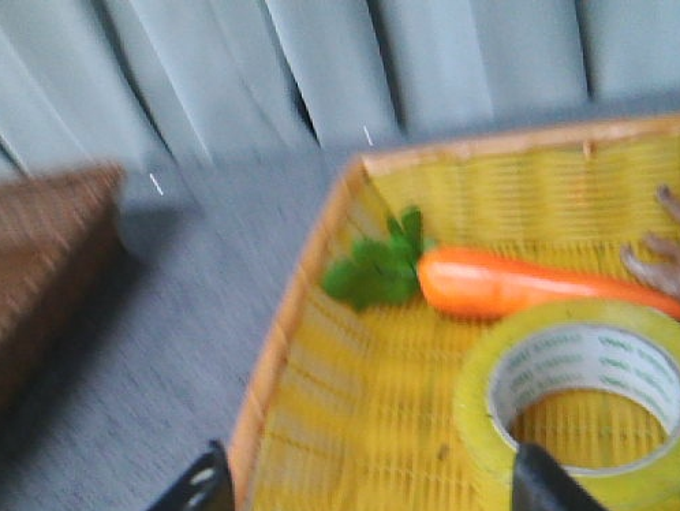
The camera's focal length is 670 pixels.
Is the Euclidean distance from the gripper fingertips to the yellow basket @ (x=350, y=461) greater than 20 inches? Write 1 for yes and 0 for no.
0
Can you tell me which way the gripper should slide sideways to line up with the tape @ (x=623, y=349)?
Right
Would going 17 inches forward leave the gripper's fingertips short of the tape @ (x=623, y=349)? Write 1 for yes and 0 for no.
0
